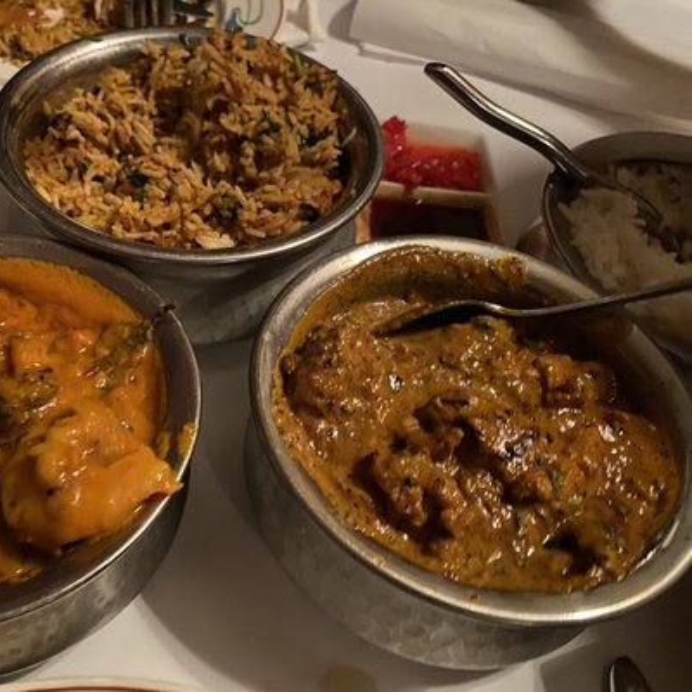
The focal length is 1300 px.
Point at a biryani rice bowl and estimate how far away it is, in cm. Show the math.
Pixel: (196, 147)
Edges: (23, 165), (341, 127)
Span in the image = √((341 − 23)² + (165 − 127)²) = 320 px
True span ≈ 12.6 cm
Distance from the camera = focal length × true span / span in the image = 1300 × 12.6 / 320 = 51.2 cm
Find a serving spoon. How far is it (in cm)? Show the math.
Pixel: (545, 147)
Edges: (426, 64), (679, 241)
Span in the image = √((679 − 426)² + (241 − 64)²) = 309 px
True span ≈ 12.7 cm
Distance from the camera = focal length × true span / span in the image = 1300 × 12.7 / 309 = 53.4 cm
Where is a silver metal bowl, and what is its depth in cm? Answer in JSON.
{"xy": [180, 274], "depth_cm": 47.2}
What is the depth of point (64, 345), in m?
0.441
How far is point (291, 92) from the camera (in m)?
0.527
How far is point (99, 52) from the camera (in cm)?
53.9
